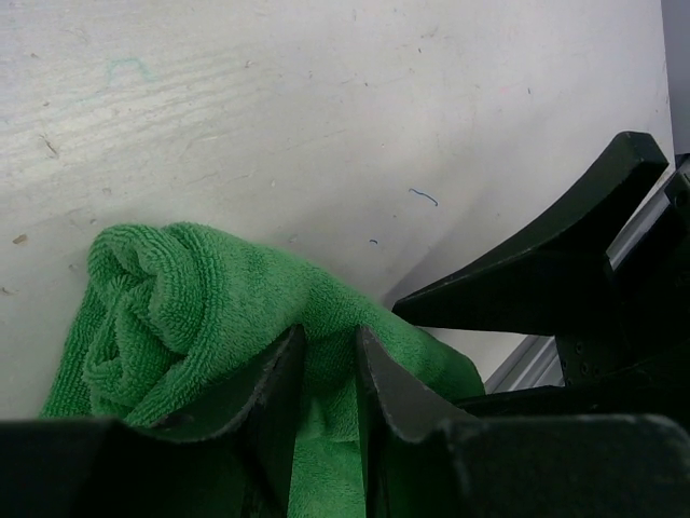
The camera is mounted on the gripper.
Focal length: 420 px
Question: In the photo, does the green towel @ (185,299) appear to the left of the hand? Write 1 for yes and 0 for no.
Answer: 1

